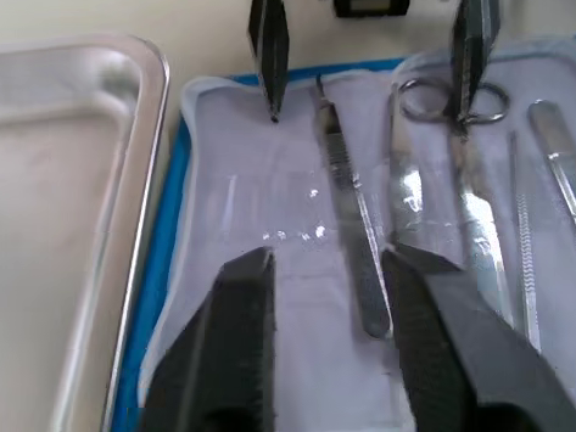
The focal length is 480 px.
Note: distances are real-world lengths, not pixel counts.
| the point at <136, 256> to the point at <228, 118> dist | 8 cm |
| distance camera to the point at <277, 220> | 18 cm |
| the point at <20, 191> rearward offset from the point at <363, 390> | 8 cm |
| the point at <87, 186> z distance from camera | 22 cm |
| the point at <87, 186> to the point at <224, 192> straight line | 7 cm |
| the point at <136, 256> depth from viewpoint | 16 cm |
| point-to-point distance the point at <20, 191>–the point at <363, 390> | 18 cm |
| the point at <224, 192> depth value | 19 cm |
